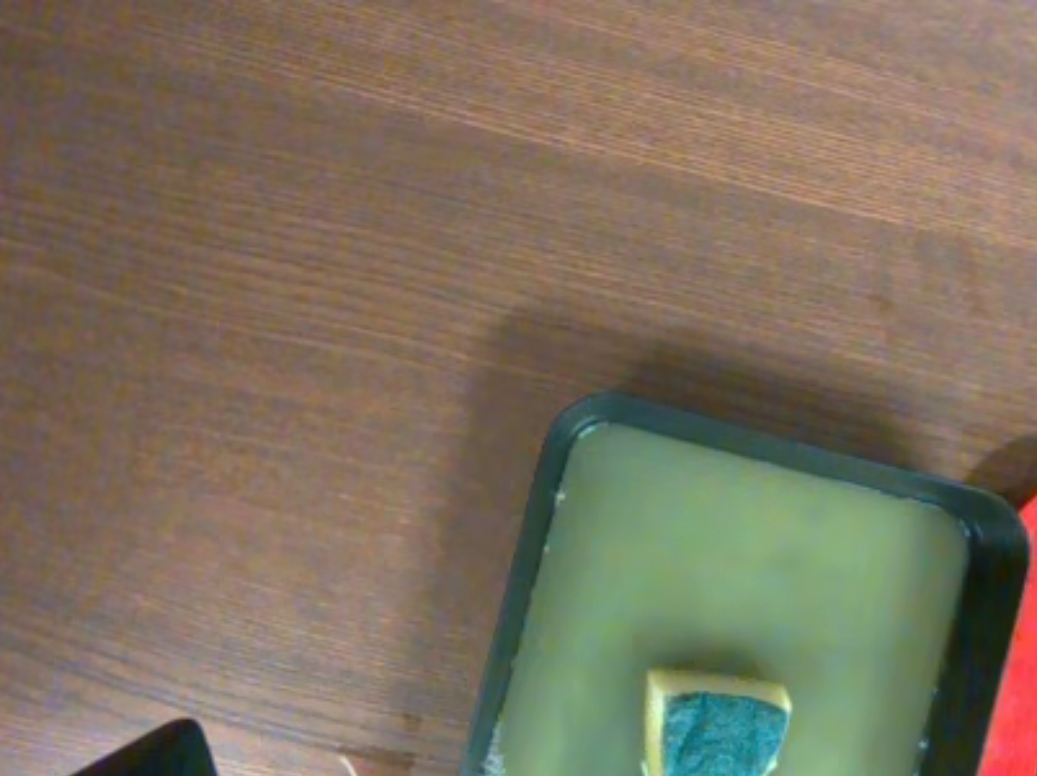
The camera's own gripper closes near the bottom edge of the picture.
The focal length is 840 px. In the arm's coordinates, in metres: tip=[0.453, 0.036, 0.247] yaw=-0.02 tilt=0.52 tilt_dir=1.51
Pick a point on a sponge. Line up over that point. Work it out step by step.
Sponge: at (715, 717)
Spot straight below the gripper: (617, 587)
Offset right in the picture ≈ 0.038 m
Offset up in the picture ≈ -0.046 m
Picture right, in the arm's axes = (cos(yaw), sin(yaw)) = (cos(-0.02), sin(-0.02)) = (1.000, -0.020)
Picture up, in the arm's axes = (-sin(yaw), cos(yaw)) = (0.020, 1.000)
Move = offset right × picture right + offset up × picture up = 0.038 × (1.000, -0.020) + (-0.046) × (0.020, 1.000) = (0.037, -0.047) m
New position = tip + move = (0.453, 0.036) + (0.037, -0.047) = (0.490, -0.011) m
Distance to move = √(0.037² + (-0.047)²) = 0.060 m
Lined up before moving (within 0.02 m)? 0.060 ≥ 0.02, so no
